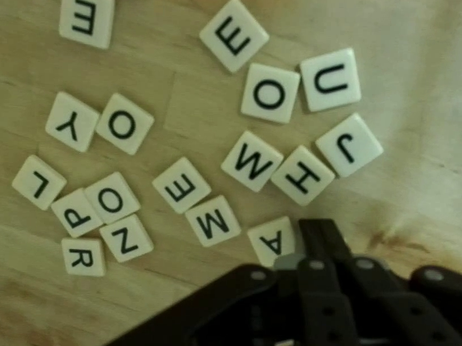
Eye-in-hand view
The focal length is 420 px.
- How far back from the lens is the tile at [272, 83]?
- The distance between the lens and the tile at [272, 83] is 15.3 centimeters.
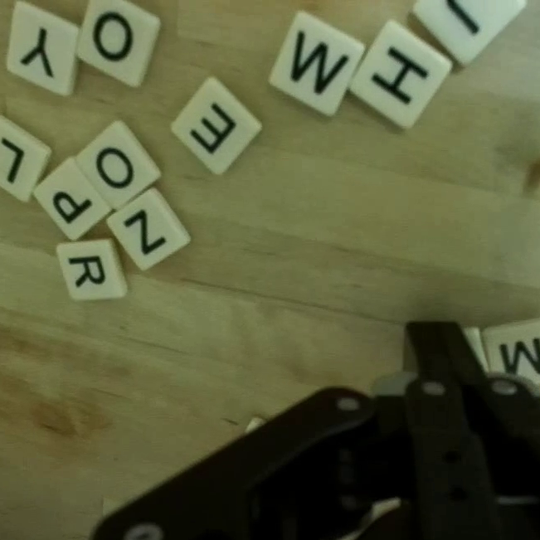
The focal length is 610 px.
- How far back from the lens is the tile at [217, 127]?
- The distance between the lens and the tile at [217, 127] is 16.2 centimeters.
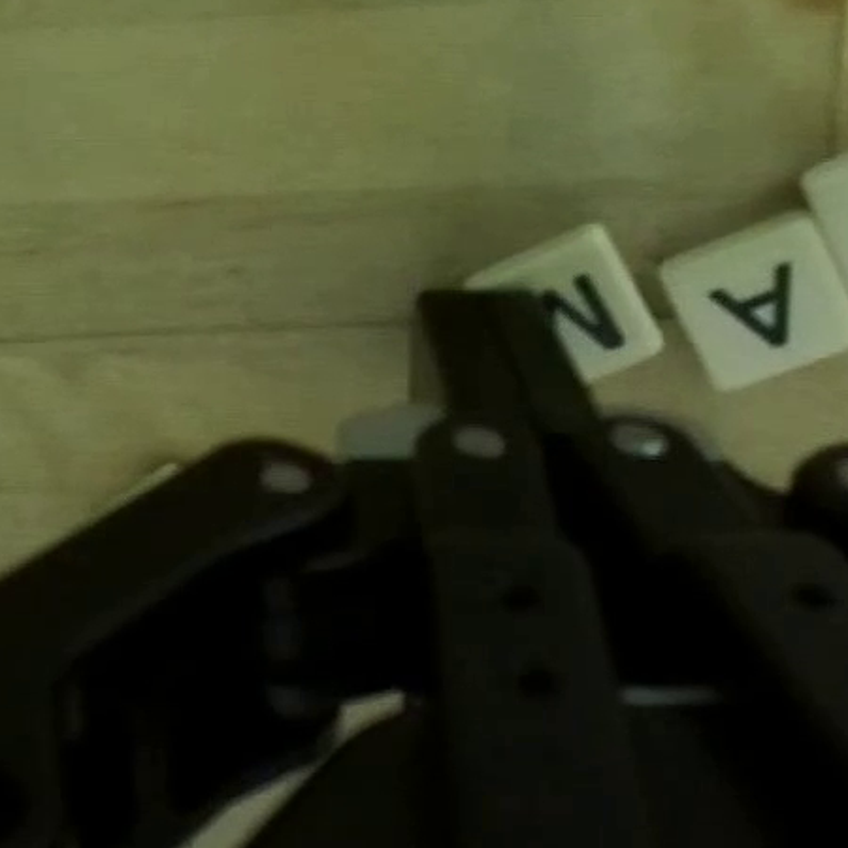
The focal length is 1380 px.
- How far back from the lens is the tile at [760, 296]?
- The distance between the lens and the tile at [760, 296] is 16.6 centimeters.
